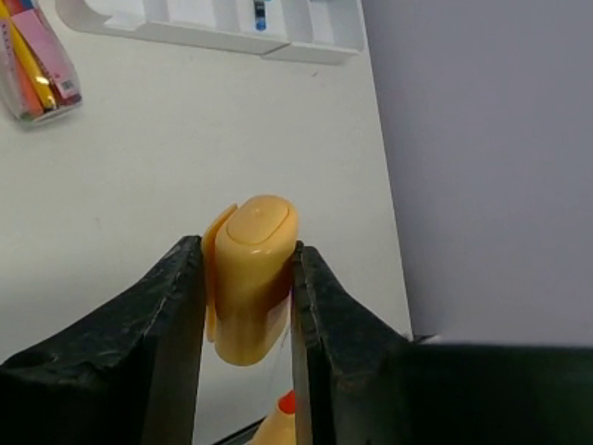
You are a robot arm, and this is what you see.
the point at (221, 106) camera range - 0.533m.
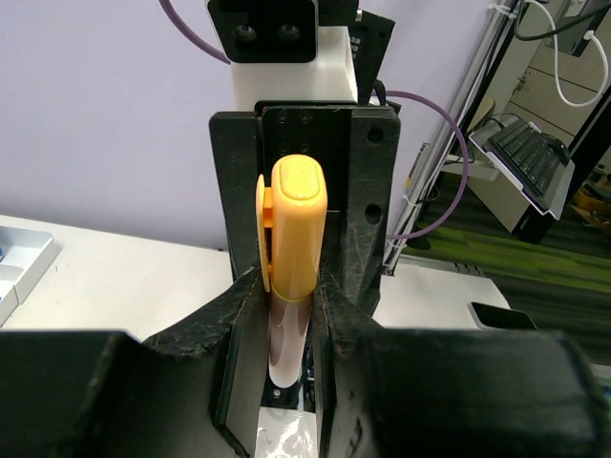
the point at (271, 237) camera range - 0.110m.
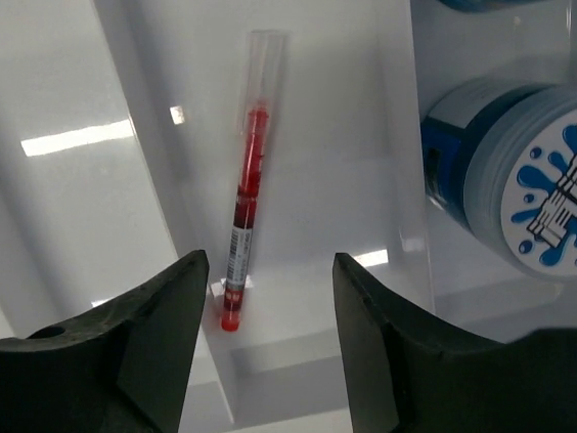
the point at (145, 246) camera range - 0.194m.
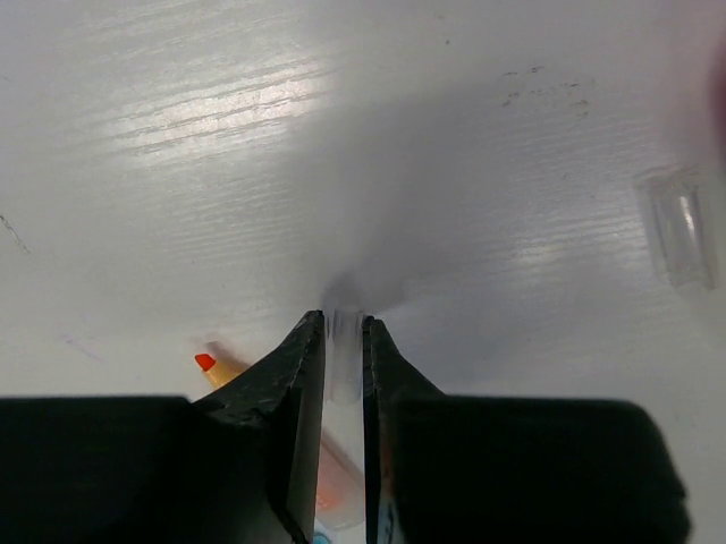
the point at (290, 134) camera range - 0.131m.
